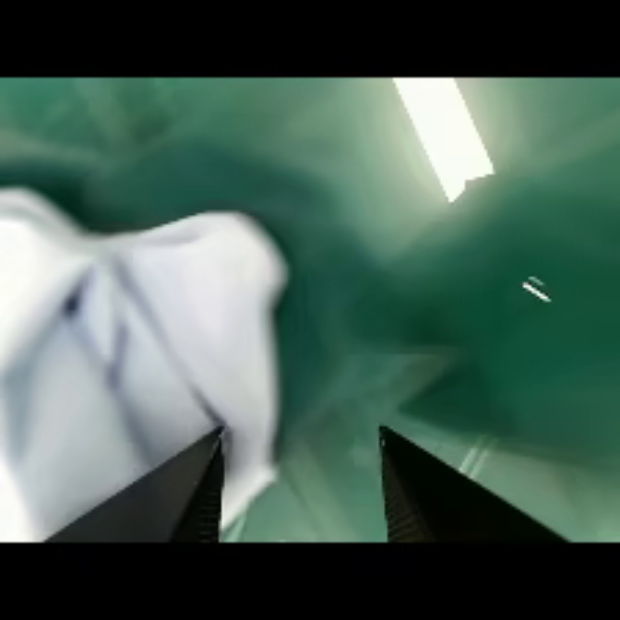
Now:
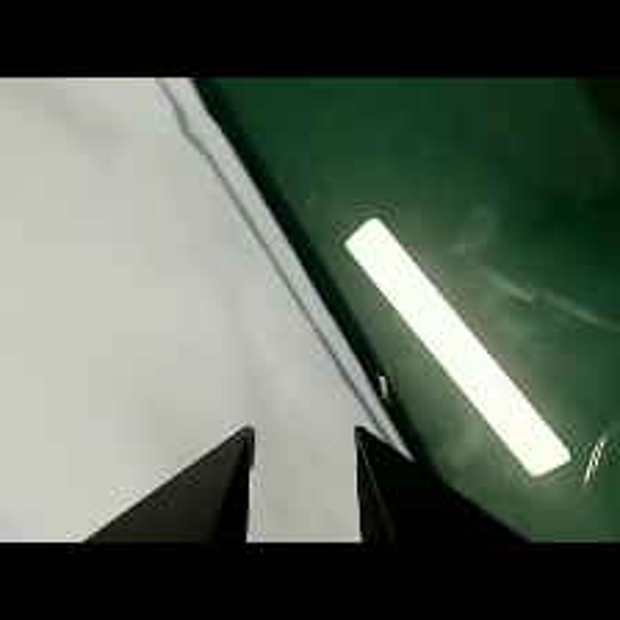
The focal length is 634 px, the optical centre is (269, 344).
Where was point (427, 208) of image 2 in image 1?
out of view
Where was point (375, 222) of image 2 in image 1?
out of view
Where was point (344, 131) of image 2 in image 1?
out of view
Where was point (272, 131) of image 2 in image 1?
out of view
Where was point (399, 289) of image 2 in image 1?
out of view
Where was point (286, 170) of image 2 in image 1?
out of view
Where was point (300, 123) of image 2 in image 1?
out of view
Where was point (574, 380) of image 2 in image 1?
out of view
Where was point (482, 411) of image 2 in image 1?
out of view
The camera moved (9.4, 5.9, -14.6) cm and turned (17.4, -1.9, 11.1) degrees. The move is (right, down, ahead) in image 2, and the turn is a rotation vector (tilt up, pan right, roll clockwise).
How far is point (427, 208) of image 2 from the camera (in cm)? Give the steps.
Match in image 1: out of view, so can't triangulate
Depth by eye ≈ 23.5 cm
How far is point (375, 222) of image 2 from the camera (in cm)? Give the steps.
Match in image 1: out of view, so can't triangulate
Depth by eye ≈ 24.7 cm
